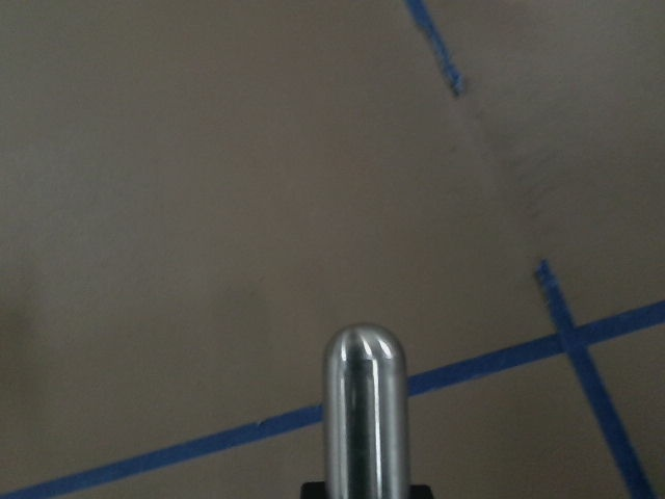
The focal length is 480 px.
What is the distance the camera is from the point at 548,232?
0.246 meters

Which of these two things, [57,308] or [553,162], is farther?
[57,308]

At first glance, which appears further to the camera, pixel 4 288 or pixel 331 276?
pixel 4 288

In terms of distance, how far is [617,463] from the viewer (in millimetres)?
217

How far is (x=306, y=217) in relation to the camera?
279mm

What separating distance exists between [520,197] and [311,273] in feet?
0.390

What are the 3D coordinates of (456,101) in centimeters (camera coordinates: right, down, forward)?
(7.0, -8.5, 27.3)

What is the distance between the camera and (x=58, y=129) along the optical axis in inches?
13.27

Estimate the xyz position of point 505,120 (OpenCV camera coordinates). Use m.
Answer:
(0.094, -0.072, 0.264)

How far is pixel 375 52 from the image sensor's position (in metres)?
0.291

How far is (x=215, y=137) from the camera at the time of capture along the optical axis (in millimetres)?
305

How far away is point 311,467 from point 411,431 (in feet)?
0.182

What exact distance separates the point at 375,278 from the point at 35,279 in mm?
223

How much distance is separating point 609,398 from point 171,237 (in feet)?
0.824

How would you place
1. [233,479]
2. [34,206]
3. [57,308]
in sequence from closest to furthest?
[233,479]
[57,308]
[34,206]

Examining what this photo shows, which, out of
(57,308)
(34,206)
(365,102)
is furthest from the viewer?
(34,206)

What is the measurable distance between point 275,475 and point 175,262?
135mm

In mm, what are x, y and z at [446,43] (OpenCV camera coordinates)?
(66, -122, 282)

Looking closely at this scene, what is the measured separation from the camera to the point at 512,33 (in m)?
0.278

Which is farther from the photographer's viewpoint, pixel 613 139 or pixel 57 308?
pixel 57 308

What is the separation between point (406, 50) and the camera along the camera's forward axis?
0.941 ft

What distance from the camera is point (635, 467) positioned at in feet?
0.706

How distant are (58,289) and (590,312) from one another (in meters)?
0.309
